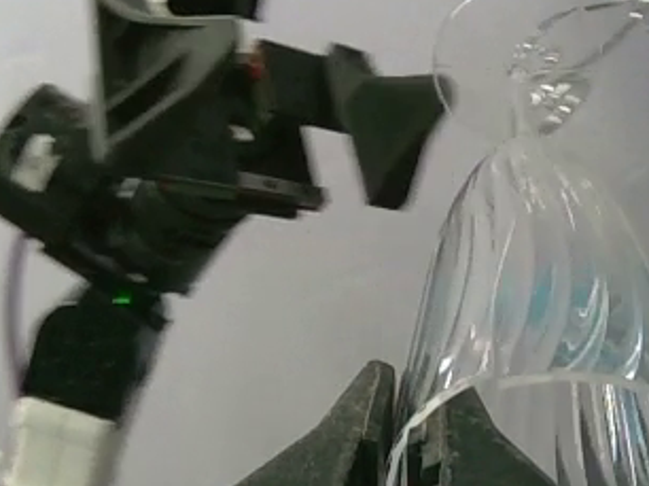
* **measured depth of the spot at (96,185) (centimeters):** 43.9
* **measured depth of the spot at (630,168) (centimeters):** 81.7
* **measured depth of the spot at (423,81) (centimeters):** 36.6
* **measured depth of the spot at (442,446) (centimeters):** 9.8
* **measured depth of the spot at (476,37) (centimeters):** 79.8
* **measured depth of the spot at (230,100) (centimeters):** 41.5
